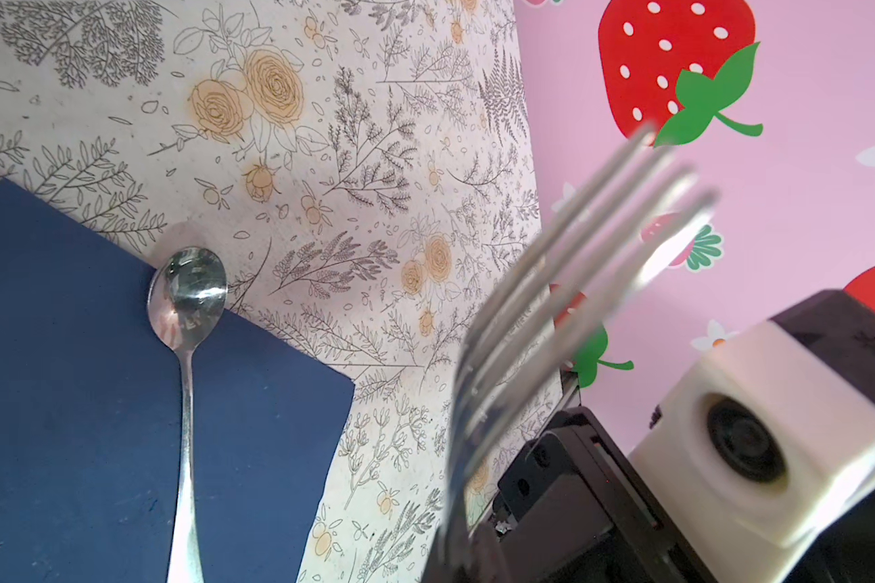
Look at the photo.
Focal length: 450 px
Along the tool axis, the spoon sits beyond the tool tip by 12.5 cm.
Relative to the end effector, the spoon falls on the left.
